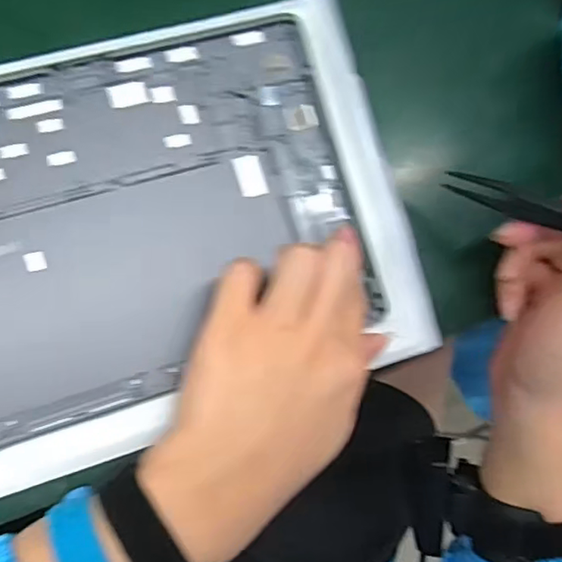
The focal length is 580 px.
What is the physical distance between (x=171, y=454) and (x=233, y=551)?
49 mm

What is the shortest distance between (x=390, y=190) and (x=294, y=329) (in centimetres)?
11.4

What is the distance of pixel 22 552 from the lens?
8.55 inches

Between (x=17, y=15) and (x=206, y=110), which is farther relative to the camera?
(x=17, y=15)

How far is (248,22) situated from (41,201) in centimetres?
14.3

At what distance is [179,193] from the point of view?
0.30 metres

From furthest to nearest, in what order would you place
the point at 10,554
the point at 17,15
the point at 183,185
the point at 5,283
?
the point at 17,15, the point at 183,185, the point at 5,283, the point at 10,554

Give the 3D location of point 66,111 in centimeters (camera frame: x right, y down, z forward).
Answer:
(-10.6, -8.3, 28.7)

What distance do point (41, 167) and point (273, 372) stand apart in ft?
0.50

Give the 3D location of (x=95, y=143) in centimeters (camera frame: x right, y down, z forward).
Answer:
(-9.3, -6.7, 28.8)

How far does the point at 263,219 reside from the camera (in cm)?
31.0

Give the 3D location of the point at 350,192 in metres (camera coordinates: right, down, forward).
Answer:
(0.035, -0.046, 0.321)

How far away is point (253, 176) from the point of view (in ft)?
1.02

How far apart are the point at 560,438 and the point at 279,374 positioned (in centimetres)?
15.1

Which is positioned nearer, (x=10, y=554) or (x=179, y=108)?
(x=10, y=554)

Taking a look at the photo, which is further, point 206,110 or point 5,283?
point 206,110

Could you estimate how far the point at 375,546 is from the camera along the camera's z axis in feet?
1.49

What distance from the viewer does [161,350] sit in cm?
28.6

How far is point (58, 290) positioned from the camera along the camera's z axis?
0.902ft

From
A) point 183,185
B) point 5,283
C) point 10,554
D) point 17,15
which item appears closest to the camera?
point 10,554

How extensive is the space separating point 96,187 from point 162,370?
3.78 inches

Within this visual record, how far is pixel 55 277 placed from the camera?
0.902 feet

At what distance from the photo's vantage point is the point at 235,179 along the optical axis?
308mm
